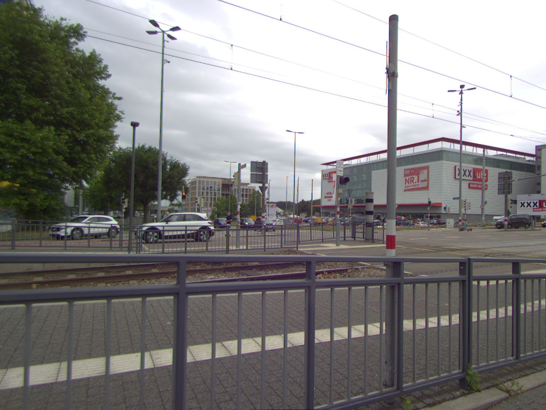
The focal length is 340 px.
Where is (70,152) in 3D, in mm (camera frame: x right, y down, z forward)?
(-15286, -3808, 26508)

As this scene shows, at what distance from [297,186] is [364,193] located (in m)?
62.7

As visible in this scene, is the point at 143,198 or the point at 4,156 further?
the point at 143,198

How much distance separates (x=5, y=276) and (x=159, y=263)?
3344 mm

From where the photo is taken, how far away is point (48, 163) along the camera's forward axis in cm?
2540

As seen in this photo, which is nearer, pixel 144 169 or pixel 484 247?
pixel 484 247

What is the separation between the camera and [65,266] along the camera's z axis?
877 cm

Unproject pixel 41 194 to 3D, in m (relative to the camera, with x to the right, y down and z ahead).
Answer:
(-16.67, -0.75, 25.39)

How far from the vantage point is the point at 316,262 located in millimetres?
9821

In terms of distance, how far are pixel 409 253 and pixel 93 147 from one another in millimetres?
25833

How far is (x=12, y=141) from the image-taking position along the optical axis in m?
23.3

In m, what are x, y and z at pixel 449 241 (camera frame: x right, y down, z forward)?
(8.73, 1.72, 16.08)

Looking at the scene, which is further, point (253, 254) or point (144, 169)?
point (144, 169)

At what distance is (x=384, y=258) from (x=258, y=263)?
384 centimetres

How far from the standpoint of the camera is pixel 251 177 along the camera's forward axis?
1172 inches

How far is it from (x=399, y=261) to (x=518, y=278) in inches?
120

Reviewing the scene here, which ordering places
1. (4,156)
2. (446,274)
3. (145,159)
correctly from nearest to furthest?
1. (446,274)
2. (4,156)
3. (145,159)

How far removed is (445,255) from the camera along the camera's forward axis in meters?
10.9

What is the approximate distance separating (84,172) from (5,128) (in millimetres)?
5790

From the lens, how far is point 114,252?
447 inches

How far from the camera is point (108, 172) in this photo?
45.2 m

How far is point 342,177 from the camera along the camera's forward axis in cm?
1472

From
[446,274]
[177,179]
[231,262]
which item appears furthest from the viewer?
[177,179]
